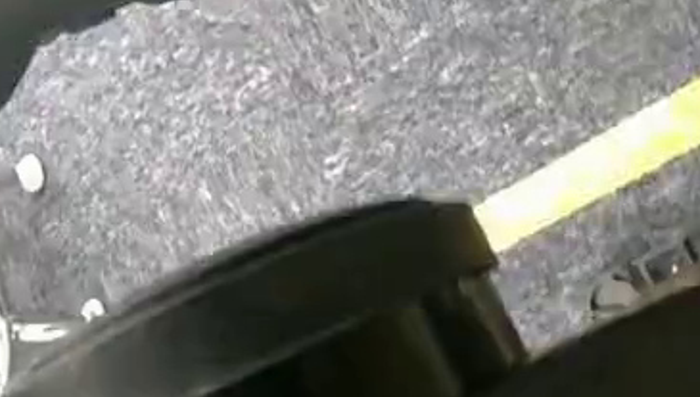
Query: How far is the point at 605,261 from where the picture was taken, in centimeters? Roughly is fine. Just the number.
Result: 64
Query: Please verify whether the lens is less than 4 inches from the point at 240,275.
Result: no
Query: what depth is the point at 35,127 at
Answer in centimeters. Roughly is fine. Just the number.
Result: 109
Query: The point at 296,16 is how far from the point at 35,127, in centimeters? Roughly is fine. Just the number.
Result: 43
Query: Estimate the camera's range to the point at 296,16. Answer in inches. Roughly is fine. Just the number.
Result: 32
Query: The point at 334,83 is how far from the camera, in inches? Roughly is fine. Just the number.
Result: 31
